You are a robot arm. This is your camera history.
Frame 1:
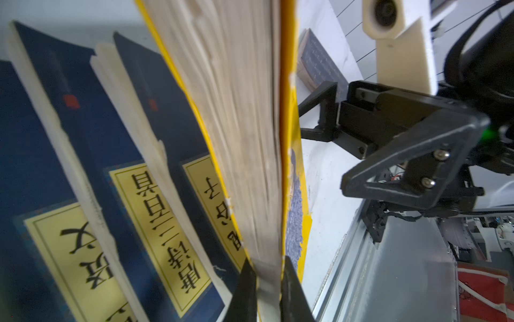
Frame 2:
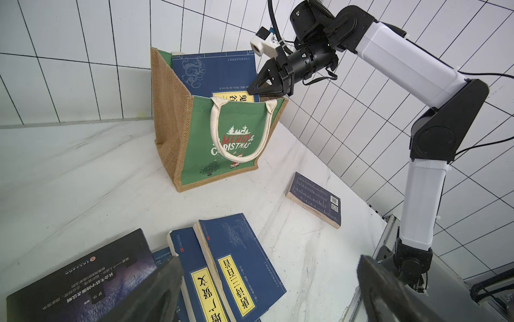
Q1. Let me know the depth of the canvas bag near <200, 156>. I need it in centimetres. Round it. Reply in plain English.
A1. The camera is 40 cm from the canvas bag near <200, 156>.

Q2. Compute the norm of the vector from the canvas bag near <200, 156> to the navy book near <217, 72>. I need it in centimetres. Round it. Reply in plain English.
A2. Roughly 18 cm.

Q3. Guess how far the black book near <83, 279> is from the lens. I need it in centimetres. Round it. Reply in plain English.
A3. About 24 cm.

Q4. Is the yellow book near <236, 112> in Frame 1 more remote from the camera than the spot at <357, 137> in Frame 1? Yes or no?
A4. no

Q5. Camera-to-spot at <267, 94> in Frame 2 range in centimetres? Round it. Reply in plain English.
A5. 42 cm.

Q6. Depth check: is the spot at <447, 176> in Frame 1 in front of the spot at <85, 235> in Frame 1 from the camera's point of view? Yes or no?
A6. no

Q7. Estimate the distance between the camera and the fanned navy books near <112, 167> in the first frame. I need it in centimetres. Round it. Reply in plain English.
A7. Looks like 10 cm.

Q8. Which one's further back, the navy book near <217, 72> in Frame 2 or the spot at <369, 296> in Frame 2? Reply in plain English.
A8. The farther one is the navy book near <217, 72> in Frame 2.

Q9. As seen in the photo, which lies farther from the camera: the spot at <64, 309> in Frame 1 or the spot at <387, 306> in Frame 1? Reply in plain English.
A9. The spot at <387, 306> in Frame 1, I'd say.

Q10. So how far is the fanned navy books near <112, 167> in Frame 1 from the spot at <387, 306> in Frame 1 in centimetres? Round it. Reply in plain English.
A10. Just about 47 cm.

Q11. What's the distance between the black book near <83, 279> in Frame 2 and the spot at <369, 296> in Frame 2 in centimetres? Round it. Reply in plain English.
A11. Just about 34 cm.

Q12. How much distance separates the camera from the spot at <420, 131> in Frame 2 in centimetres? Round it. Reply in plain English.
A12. 33 cm, roughly.

